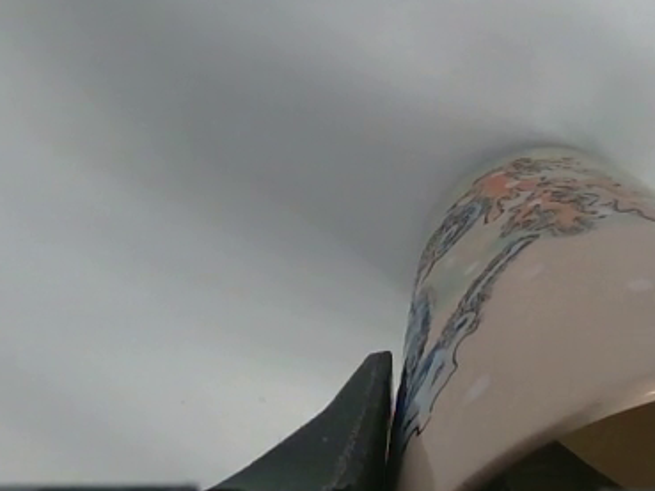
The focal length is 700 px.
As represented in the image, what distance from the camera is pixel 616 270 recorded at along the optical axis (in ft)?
0.37

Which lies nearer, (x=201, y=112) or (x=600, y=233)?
(x=600, y=233)

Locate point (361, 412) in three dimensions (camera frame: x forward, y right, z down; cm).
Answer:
(10.6, 0.5, 2.6)

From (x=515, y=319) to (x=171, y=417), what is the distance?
0.16 meters

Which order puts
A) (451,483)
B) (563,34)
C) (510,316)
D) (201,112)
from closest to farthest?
(451,483)
(510,316)
(563,34)
(201,112)

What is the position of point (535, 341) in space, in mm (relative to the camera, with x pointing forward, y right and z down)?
(102, 31, 15)

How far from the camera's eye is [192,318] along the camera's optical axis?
22.9 cm

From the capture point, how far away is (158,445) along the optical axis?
9.64 inches

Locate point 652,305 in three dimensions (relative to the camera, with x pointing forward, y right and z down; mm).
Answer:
(97, 48, 9)

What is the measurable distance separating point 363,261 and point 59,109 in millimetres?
98

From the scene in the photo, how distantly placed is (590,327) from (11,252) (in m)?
0.19

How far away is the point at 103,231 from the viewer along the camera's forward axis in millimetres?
224

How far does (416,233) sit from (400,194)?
0.01 metres

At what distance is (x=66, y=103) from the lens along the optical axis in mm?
214

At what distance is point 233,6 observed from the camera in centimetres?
19.9

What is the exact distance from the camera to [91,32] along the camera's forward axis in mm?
207

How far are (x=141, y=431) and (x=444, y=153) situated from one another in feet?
0.46

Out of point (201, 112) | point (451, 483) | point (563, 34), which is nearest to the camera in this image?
point (451, 483)

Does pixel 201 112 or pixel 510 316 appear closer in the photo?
pixel 510 316

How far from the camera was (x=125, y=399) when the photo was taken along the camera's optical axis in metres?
0.24

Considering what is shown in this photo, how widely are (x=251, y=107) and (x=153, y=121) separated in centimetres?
2.9

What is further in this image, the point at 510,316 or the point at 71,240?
the point at 71,240

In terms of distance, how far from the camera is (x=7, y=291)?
0.23 metres
